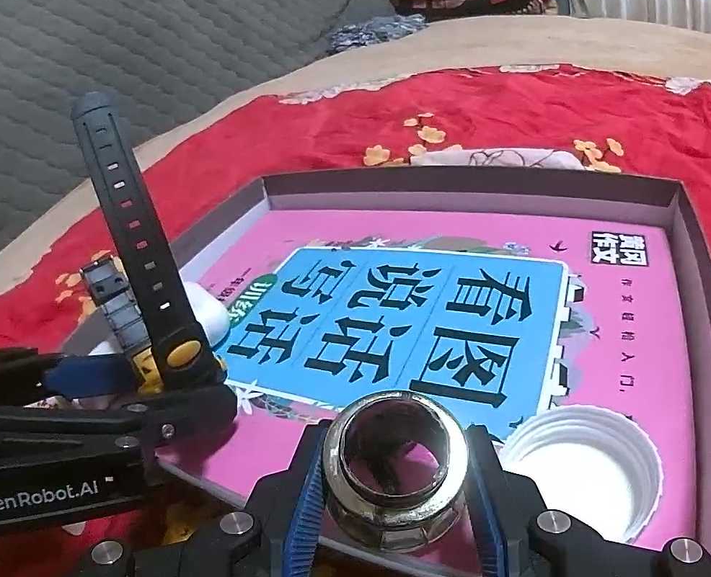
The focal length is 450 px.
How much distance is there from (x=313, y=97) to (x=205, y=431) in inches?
23.93

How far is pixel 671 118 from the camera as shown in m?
0.350

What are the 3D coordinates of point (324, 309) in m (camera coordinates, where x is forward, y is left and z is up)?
(0.227, 0.016, -0.011)

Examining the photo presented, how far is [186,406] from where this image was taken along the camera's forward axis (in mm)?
145

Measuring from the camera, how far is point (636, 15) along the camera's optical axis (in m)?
1.821

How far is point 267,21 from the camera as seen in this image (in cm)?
106.5

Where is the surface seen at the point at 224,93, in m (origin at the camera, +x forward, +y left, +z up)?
(0.973, 0.322, 0.473)

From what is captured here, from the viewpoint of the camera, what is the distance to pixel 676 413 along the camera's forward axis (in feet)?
0.406

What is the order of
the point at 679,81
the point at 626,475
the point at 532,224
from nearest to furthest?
the point at 626,475 → the point at 532,224 → the point at 679,81

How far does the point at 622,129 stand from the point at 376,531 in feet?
1.314

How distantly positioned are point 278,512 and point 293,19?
1.373m

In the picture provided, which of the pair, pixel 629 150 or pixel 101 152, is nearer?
pixel 101 152

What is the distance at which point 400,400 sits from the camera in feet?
0.376

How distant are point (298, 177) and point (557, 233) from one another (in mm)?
194

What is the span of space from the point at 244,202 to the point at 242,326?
5.33 inches

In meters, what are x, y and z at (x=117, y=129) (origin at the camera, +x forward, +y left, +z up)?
(0.138, 0.087, 0.059)

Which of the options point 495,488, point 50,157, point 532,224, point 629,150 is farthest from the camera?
point 50,157

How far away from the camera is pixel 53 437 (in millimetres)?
94

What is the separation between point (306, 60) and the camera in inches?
47.40

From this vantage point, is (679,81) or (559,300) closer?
(559,300)

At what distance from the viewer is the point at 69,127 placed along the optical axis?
0.664 meters

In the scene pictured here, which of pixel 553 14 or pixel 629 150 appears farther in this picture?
pixel 553 14

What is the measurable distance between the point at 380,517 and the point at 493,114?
39.4 centimetres
